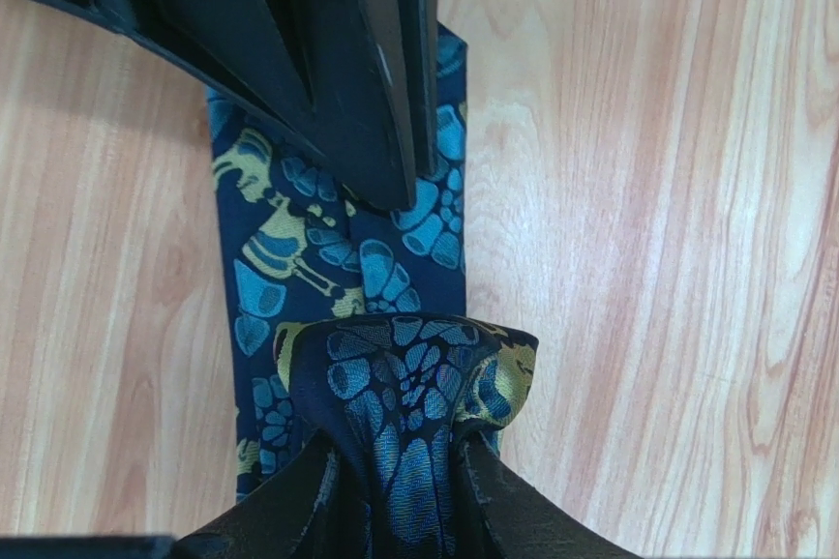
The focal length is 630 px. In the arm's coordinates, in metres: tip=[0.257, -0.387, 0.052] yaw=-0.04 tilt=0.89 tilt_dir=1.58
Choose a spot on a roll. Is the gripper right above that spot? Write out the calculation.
Roll: at (412, 374)
Spot straight below the gripper: (402, 428)
Error right in the image ≈ 0.003 m
Error up in the image ≈ 0.013 m
Image right, in the arm's axes = (cos(yaw), sin(yaw)) = (cos(-0.04), sin(-0.04)) = (0.999, -0.040)
Image up, in the arm's axes = (-sin(yaw), cos(yaw)) = (0.040, 0.999)
Move = error right × image right + error up × image up = 0.003 × (0.999, -0.040) + 0.013 × (0.040, 0.999) = (0.004, 0.013) m
New position = tip + move = (0.257, -0.387) + (0.004, 0.013) = (0.261, -0.374) m
Distance to move = √(0.004² + 0.013²) = 0.014 m
Lined up (within 0.02 m)? 0.014 < 0.02, so yes
